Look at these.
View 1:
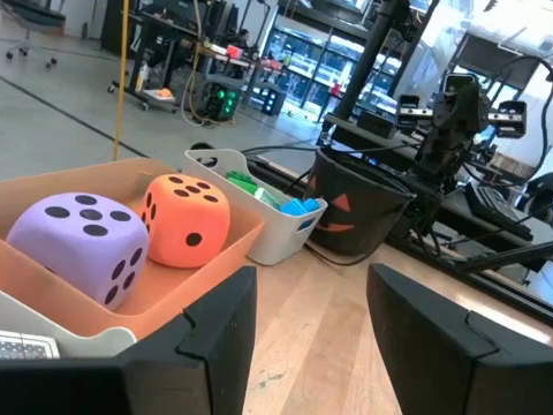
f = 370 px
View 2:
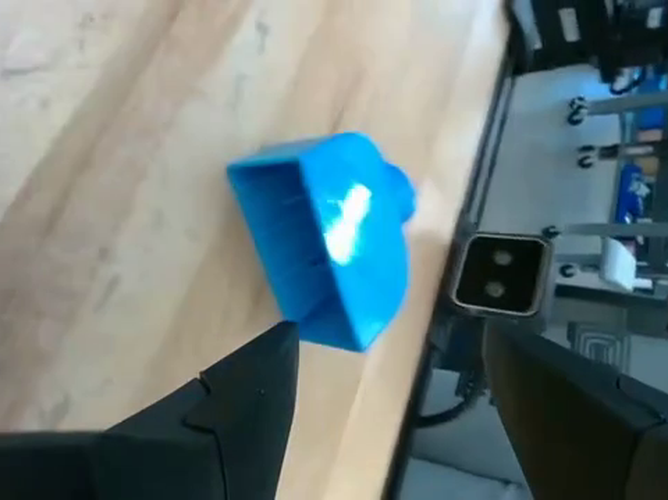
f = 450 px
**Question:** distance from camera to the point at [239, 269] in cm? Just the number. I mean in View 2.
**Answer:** 13.8

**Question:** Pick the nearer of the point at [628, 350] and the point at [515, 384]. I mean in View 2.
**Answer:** point at [515, 384]

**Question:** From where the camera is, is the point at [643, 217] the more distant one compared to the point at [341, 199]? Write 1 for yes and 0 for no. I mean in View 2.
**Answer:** 1

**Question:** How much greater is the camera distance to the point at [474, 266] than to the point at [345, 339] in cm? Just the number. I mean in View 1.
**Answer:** 30.8

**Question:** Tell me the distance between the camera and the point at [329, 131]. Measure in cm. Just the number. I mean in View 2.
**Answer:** 16.9

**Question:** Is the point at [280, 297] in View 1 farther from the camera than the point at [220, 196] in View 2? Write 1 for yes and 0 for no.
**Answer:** 1

